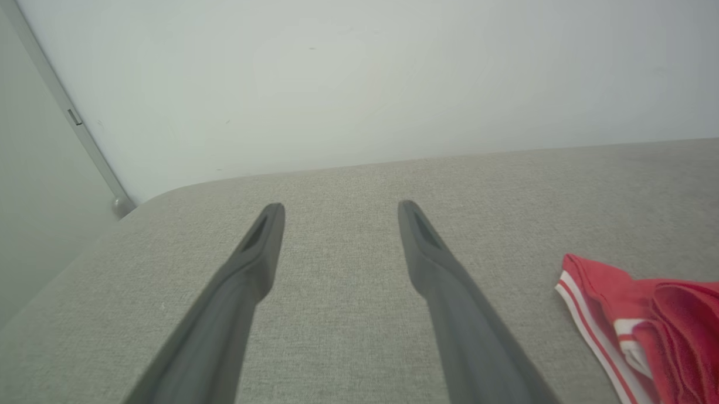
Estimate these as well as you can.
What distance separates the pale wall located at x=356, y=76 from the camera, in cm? That's 54.5 cm.
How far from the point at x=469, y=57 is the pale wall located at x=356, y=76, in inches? 8.4 in or so.
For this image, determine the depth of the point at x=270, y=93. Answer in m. 0.571 m from the camera.
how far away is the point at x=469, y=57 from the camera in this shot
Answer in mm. I'd say 517 mm.
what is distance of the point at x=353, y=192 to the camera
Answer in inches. 14.5 in from the camera.
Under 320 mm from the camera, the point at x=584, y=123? no
